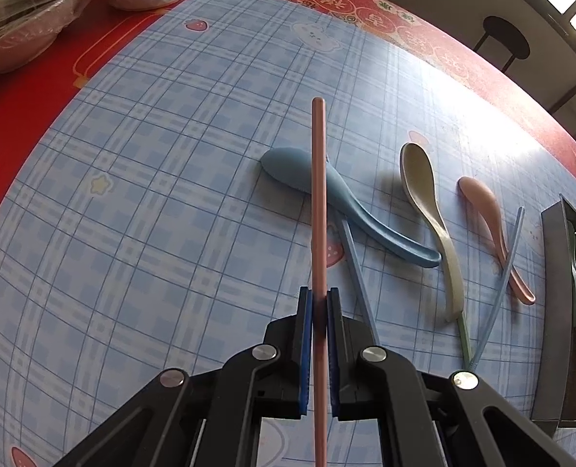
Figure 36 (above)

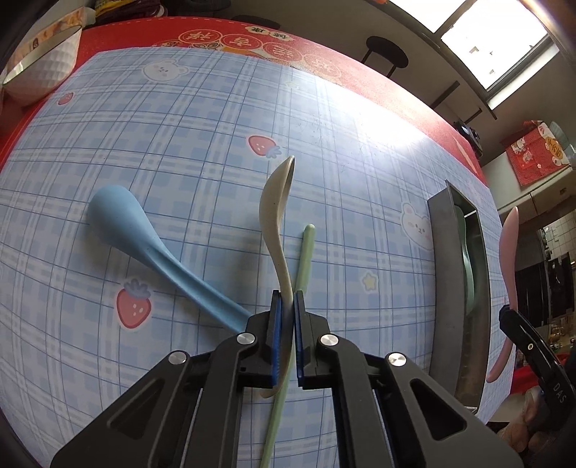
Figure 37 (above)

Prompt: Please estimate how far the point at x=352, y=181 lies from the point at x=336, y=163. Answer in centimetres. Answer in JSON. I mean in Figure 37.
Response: {"answer_cm": 2.3}

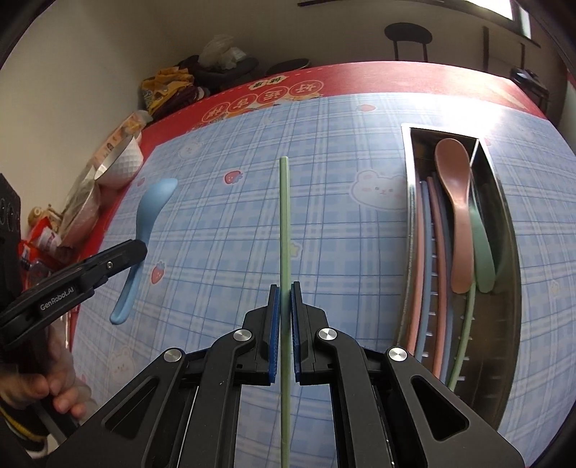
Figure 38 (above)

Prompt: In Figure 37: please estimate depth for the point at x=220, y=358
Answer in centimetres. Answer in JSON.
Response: {"answer_cm": 6.6}

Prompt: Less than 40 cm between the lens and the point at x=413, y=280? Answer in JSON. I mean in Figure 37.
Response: {"answer": true}

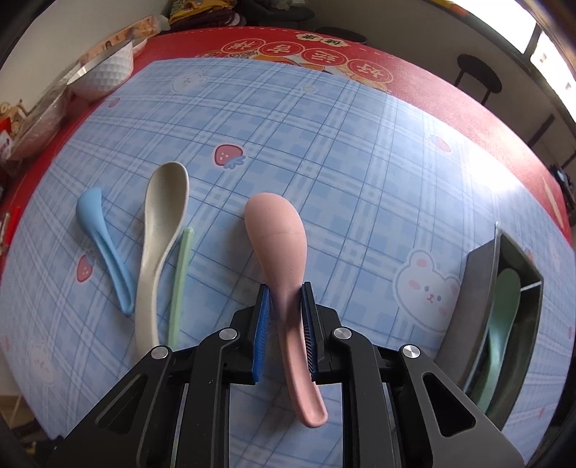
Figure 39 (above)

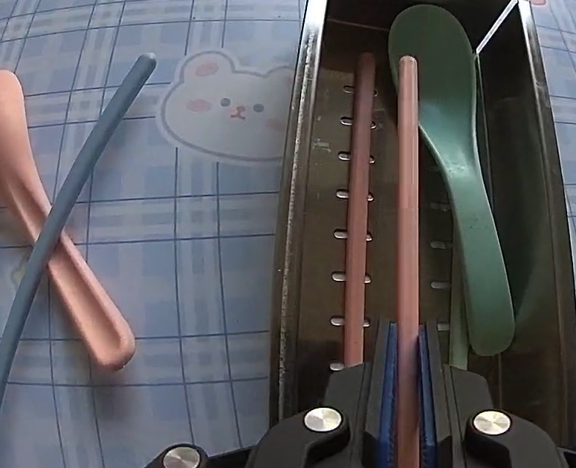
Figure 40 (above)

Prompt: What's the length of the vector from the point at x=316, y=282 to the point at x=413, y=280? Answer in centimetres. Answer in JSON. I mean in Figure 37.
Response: {"answer_cm": 11.1}

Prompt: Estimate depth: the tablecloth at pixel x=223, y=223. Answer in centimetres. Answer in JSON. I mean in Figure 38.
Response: {"answer_cm": 24.6}

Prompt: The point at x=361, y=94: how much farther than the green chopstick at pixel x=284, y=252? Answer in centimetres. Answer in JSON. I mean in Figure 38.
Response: {"answer_cm": 17.2}

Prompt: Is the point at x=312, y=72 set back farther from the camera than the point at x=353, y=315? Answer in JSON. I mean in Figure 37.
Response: {"answer": true}

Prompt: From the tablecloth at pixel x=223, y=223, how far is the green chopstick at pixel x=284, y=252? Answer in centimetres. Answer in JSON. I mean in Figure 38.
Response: {"answer_cm": 13.6}

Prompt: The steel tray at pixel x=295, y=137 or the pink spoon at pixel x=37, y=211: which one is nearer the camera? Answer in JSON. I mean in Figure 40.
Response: {"answer": "steel tray"}

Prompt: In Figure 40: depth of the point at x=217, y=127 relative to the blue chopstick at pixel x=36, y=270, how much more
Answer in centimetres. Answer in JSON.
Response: {"answer_cm": 3.2}

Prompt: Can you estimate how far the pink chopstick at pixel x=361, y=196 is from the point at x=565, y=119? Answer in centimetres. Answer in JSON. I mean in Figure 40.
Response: {"answer_cm": 12.2}

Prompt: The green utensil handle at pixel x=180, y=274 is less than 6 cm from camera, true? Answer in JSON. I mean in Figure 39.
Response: {"answer": false}

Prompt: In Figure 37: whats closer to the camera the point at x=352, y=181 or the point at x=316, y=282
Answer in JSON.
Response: {"answer": "point at x=316, y=282"}

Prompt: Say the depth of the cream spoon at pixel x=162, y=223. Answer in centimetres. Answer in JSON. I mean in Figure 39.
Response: {"answer_cm": 13.4}

